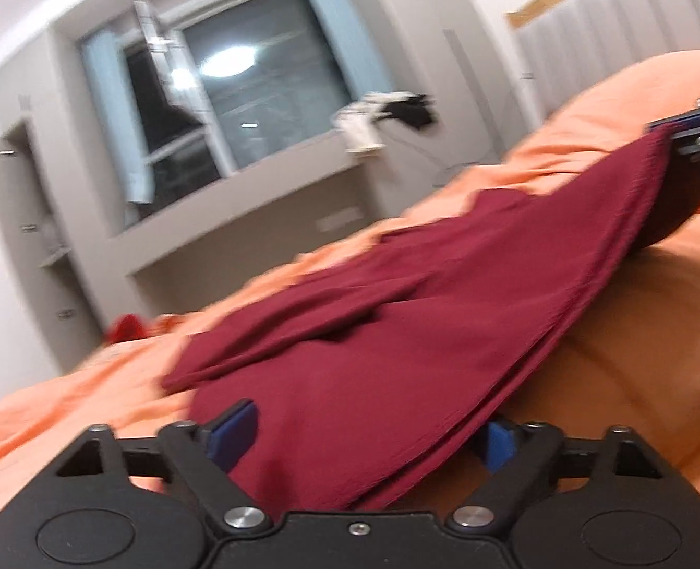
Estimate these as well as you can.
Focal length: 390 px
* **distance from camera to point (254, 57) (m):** 2.48
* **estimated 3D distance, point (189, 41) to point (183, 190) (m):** 1.17
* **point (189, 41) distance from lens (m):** 2.32
